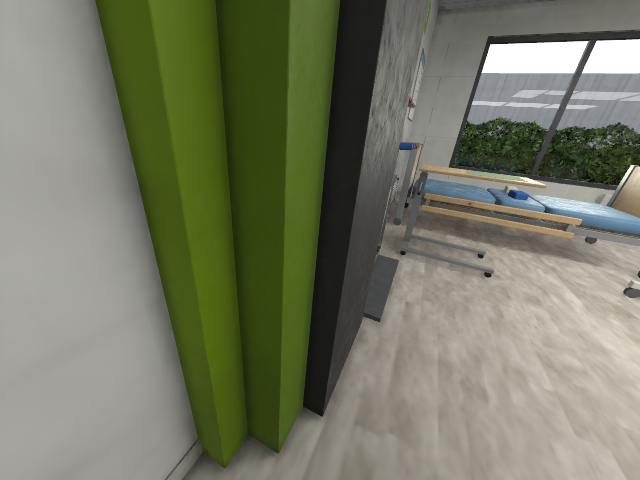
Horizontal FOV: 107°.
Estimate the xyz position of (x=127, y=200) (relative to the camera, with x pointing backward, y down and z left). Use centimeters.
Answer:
(-38.0, -6.4, 31.0)

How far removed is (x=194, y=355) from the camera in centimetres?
52.0

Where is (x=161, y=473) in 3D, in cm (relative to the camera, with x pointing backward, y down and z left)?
(-60.2, 59.6, 40.5)

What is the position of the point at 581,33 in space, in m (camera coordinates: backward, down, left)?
(-2.815, -2.464, -3.120)

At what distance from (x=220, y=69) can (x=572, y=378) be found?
175.1 cm

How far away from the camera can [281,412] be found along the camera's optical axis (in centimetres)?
66.3

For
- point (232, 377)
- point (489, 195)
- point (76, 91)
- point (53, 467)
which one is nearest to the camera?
point (76, 91)

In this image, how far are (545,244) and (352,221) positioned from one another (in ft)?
10.589

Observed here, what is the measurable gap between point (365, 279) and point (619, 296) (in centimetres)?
222.1

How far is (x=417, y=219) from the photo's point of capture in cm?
305.9

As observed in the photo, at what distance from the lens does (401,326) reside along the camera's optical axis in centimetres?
129.3

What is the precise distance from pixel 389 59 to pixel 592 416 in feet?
4.899

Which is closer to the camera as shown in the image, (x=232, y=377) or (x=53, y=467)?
(x=53, y=467)

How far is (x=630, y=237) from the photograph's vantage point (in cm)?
200.4

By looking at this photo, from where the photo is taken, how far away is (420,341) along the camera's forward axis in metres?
1.208

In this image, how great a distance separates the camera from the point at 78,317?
1.177ft

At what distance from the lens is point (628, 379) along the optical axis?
3.638ft

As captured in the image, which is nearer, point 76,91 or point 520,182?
point 76,91

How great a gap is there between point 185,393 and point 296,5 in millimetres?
826

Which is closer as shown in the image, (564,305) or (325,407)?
(325,407)

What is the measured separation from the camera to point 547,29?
2882mm

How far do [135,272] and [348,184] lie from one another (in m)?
0.436

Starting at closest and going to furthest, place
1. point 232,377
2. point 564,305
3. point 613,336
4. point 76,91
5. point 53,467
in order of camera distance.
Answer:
point 76,91 → point 53,467 → point 232,377 → point 613,336 → point 564,305
